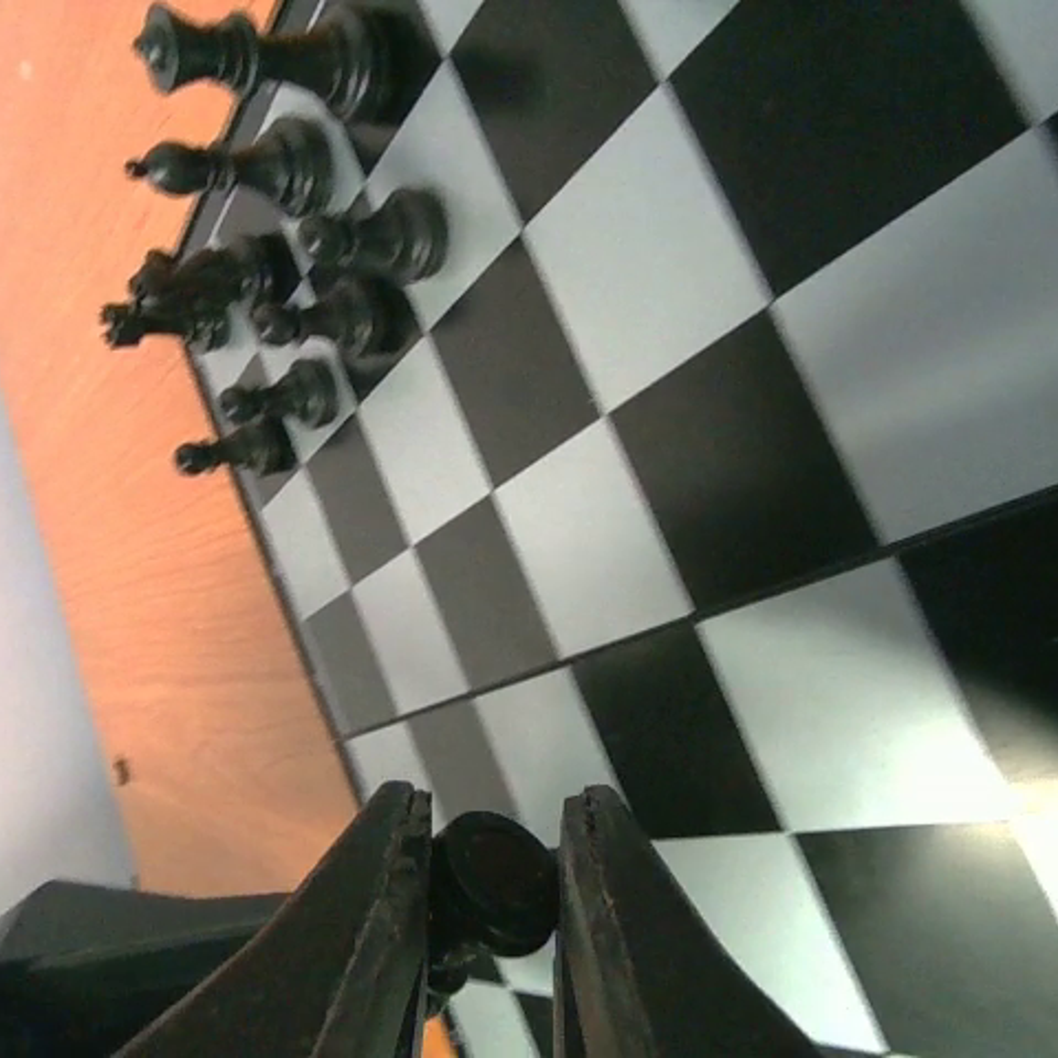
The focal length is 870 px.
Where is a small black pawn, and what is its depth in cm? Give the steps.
Position in the image: (397, 243)
Opposite edges: (317, 264), (445, 223)
Size in the image = sqrt((445 - 317)**2 + (264 - 223)**2) = 134 px
True size ~ 2.2 cm
Distance from the camera = focal length * true size / size in the image = 870 * 2.2 / 134 = 14.3 cm
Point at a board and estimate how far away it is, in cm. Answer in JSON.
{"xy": [754, 501], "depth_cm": 11.2}
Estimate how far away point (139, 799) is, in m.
0.49
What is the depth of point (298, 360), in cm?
18.8
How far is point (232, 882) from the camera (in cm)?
39.1
